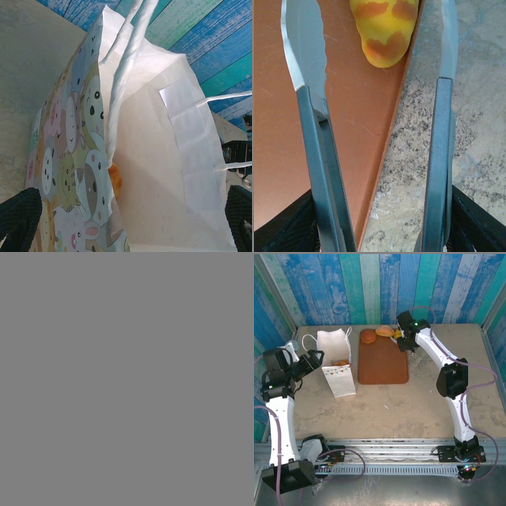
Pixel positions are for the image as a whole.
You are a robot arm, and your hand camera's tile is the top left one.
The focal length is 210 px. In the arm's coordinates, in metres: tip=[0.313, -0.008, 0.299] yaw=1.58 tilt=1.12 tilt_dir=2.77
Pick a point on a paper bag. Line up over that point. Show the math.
Paper bag: at (163, 173)
Going straight down, the gripper lands at: (101, 205)
Gap right in the picture ~ 0.123 m
Gap up in the picture ~ 0.057 m
Picture right, in the arm's axes = (cos(yaw), sin(yaw)) = (cos(1.58), sin(1.58)) = (-0.009, 1.000)
Picture up, in the arm's axes = (-sin(yaw), cos(yaw)) = (-1.000, -0.009)
Move = gap right * picture right + gap up * picture up = 0.123 * (-0.009, 1.000) + 0.057 * (-1.000, -0.009) = (-0.058, 0.122) m
Target = tip + move = (0.313, -0.008) + (-0.058, 0.122) = (0.255, 0.114) m
Distance to move = sqrt((-0.058)**2 + 0.122**2) = 0.135 m
Lined up before moving (within 0.02 m)? 0.135 >= 0.02, so no
